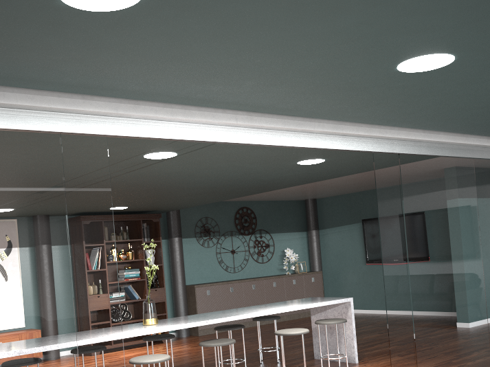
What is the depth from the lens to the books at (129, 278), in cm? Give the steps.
Edges: (118, 279), (140, 278)
Actual span across the view ≈ 34.0 cm
Span in the image = sqrt((140 - 118)^2 + (279 - 278)^2) = 22 px
Focal length ≈ 610 px
Depth = focal length * actual span / span in the image = 610 * 34.0 / 22 = 942.7 cm
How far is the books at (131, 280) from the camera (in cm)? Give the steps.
Edges: (118, 280), (140, 279)
Actual span across the view ≈ 33.8 cm
Span in the image = sqrt((140 - 118)^2 + (280 - 279)^2) = 22 px
Depth = focal length * actual span / span in the image = 610 * 33.8 / 22 = 937.2 cm
